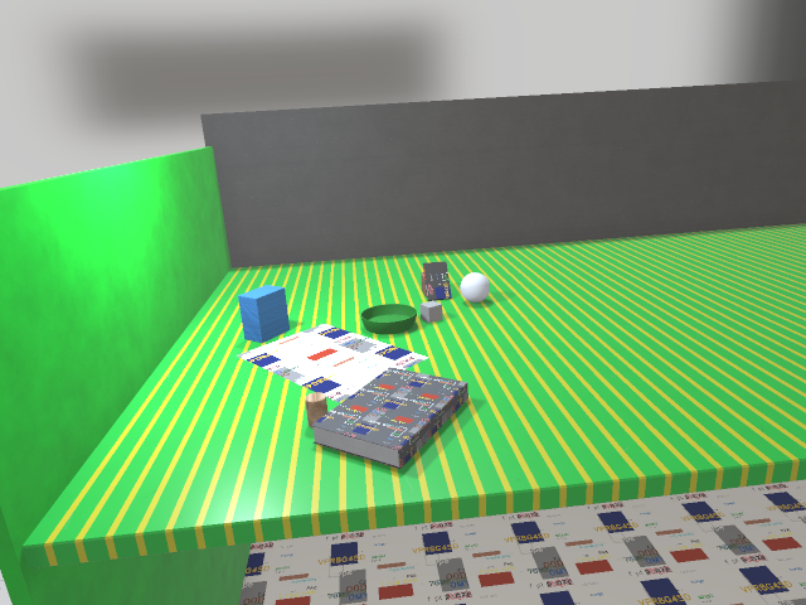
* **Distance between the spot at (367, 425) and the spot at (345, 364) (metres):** 0.264
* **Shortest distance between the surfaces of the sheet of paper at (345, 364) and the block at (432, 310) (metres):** 0.132
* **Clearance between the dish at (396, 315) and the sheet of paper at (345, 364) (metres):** 0.021
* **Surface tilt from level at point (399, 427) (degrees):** 0
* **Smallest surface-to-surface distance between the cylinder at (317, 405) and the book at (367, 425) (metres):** 0.011
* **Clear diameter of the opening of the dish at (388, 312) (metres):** 0.112
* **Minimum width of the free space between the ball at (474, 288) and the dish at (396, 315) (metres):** 0.140
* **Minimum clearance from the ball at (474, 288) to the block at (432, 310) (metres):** 0.093
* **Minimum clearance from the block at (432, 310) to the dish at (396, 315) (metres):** 0.015
